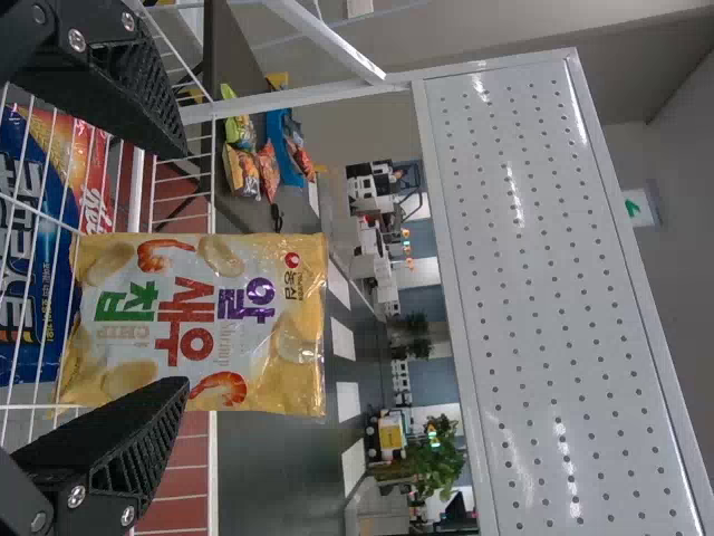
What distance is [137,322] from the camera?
1.273ft

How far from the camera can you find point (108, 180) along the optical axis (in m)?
0.491

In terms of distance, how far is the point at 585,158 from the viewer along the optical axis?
1.495 ft

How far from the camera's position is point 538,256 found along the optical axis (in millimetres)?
432

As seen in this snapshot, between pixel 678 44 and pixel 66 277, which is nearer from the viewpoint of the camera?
pixel 66 277

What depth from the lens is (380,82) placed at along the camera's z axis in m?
0.515

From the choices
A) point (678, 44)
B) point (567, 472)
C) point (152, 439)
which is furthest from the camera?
point (678, 44)

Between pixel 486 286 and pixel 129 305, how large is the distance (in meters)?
0.333

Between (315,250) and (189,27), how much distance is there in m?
1.746

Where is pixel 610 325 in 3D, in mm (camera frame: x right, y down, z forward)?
(231, 56, 406)

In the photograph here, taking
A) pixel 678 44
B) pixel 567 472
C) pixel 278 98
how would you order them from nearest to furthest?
pixel 567 472
pixel 278 98
pixel 678 44

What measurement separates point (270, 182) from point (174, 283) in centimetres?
118.6

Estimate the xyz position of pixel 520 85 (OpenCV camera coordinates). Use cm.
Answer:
(17.8, -20.3, 49.1)

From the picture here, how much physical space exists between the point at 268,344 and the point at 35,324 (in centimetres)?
21.3

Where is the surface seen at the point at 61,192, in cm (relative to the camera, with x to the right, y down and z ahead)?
(-29.9, -7.3, 43.4)

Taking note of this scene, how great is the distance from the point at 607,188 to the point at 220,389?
426mm

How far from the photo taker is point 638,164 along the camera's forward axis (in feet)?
8.234

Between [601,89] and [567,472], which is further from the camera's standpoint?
[601,89]

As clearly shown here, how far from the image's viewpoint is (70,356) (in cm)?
38.2

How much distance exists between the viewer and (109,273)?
1.328ft

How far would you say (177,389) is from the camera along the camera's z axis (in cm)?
14.5

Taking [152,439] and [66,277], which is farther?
[66,277]

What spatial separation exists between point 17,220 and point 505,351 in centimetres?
46.9
